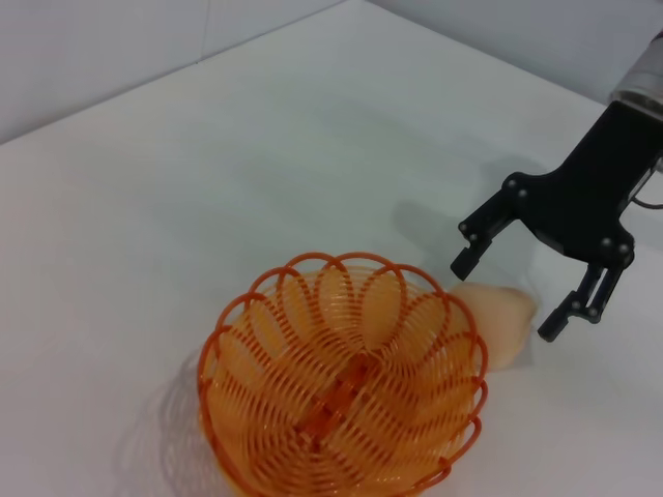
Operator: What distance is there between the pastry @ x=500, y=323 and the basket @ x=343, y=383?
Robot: 11.4 cm
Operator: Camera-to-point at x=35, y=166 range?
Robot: 44.5 cm
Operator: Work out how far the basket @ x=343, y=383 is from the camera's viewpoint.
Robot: 35.9 cm
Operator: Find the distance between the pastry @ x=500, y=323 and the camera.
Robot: 40.2 cm
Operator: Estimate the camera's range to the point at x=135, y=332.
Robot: 36.0 cm
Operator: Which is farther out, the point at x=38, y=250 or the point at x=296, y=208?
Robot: the point at x=296, y=208
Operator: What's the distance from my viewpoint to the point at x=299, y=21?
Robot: 78.5 cm
